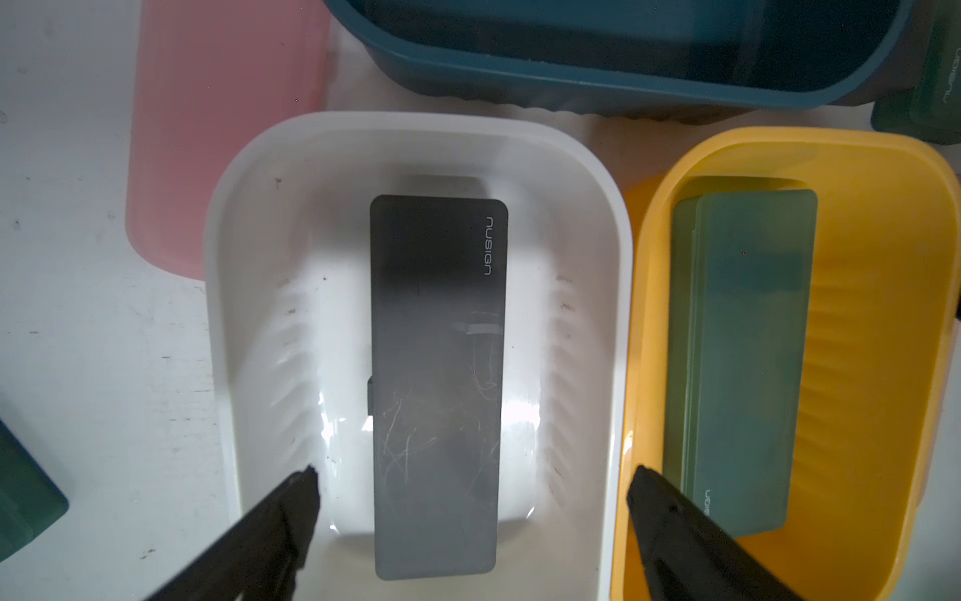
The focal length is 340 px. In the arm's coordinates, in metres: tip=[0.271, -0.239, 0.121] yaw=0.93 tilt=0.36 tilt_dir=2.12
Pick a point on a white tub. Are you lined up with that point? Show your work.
White tub: pixel (288, 220)
Where the gripper would land: (453, 374)
Offset right in the picture ~ -0.079 m
Offset up in the picture ~ 0.074 m
Picture right, in the arm's axes = (cos(yaw), sin(yaw)) = (cos(0.93), sin(0.93)) = (0.598, 0.802)
Picture up, in the arm's axes = (-sin(yaw), cos(yaw)) = (-0.802, 0.598)
Move = offset right * picture right + offset up * picture up = -0.079 * (0.598, 0.802) + 0.074 * (-0.802, 0.598) = (-0.107, -0.019) m
Target = tip + move = (0.271, -0.239) + (-0.107, -0.019) = (0.164, -0.258) m
Length of the move = sqrt((-0.107)**2 + (-0.019)**2) = 0.109 m
Lined up (within 0.02 m)? 0.109 >= 0.02, so no
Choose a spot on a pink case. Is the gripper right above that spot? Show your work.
Pink case: pixel (231, 57)
Where the gripper would land: (453, 374)
Offset right in the picture ~ -0.101 m
Offset up in the picture ~ 0.143 m
Picture right, in the arm's axes = (cos(yaw), sin(yaw)) = (cos(0.93), sin(0.93)) = (0.598, 0.802)
Picture up, in the arm's axes = (-sin(yaw), cos(yaw)) = (-0.802, 0.598)
Move = offset right * picture right + offset up * picture up = -0.101 * (0.598, 0.802) + 0.143 * (-0.802, 0.598) = (-0.175, 0.005) m
Target = tip + move = (0.271, -0.239) + (-0.175, 0.005) = (0.096, -0.234) m
Length of the move = sqrt((-0.175)**2 + 0.005**2) = 0.175 m
Lined up (within 0.02 m)? 0.175 >= 0.02, so no
